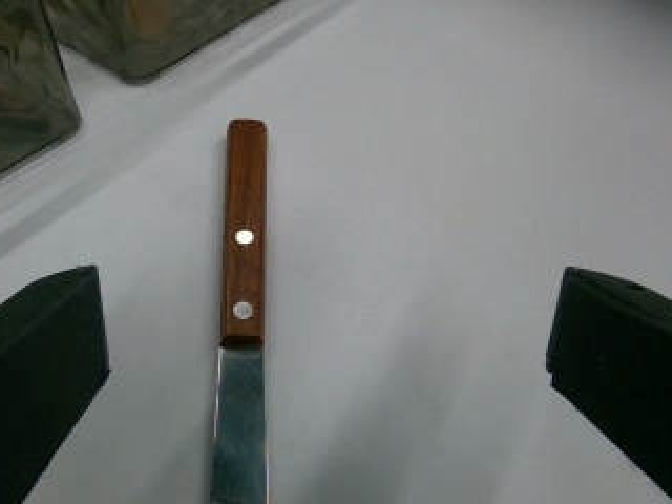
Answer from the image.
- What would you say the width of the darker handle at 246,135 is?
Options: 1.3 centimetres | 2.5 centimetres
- 1.3 centimetres
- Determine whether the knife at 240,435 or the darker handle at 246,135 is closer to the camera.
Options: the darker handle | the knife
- the knife
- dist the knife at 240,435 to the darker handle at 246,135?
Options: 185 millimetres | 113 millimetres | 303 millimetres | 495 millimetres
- 113 millimetres
